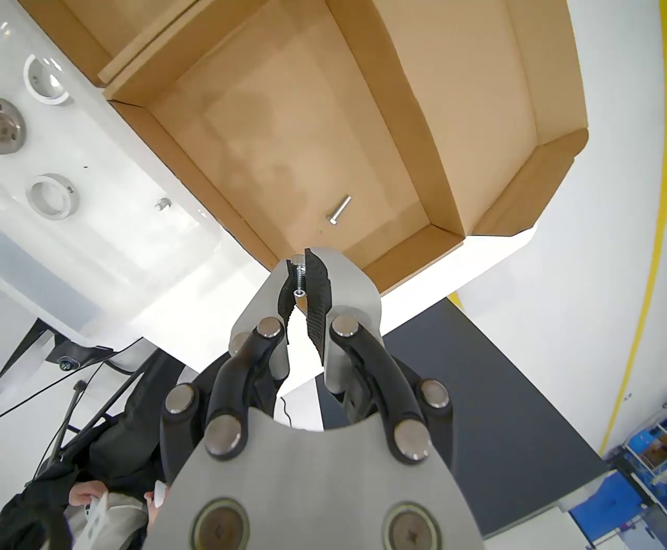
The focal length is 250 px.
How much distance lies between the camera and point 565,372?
2.025 metres

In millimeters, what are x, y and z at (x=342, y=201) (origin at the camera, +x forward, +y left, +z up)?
(312, -27, 82)

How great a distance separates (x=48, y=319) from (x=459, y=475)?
92.7cm

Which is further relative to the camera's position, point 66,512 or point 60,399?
point 60,399

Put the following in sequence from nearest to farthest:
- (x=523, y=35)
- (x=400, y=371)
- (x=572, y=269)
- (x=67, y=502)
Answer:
1. (x=400, y=371)
2. (x=523, y=35)
3. (x=67, y=502)
4. (x=572, y=269)

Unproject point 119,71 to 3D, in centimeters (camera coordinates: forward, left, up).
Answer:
(17.7, 15.1, 14.9)

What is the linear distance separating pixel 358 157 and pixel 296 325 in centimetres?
26.4

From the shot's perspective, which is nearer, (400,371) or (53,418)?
(400,371)

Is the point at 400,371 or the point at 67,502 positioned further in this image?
the point at 67,502

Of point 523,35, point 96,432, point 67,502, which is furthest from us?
point 96,432

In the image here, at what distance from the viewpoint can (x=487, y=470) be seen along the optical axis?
0.625 metres

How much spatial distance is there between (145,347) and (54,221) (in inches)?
43.59

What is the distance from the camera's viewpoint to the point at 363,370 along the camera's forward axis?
0.247 ft

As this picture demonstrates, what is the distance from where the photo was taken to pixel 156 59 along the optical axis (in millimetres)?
185

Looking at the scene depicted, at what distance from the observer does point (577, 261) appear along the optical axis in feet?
4.664

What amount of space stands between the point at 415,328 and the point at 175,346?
3.010 ft

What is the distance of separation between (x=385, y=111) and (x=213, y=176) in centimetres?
20.5

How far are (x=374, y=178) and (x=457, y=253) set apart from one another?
18.7 centimetres

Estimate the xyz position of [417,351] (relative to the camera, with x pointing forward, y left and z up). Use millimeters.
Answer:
(969, -380, -331)

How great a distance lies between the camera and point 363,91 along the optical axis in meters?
0.263

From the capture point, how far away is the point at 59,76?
0.151 m

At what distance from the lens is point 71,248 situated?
297 mm

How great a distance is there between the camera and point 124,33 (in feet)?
0.691
